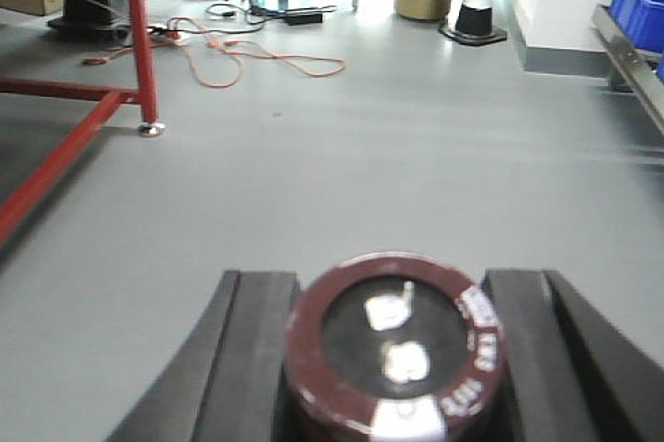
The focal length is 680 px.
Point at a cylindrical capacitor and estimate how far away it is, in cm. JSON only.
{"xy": [396, 341], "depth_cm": 9.3}
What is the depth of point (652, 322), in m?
1.633
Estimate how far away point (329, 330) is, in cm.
9.4
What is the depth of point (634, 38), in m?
2.219
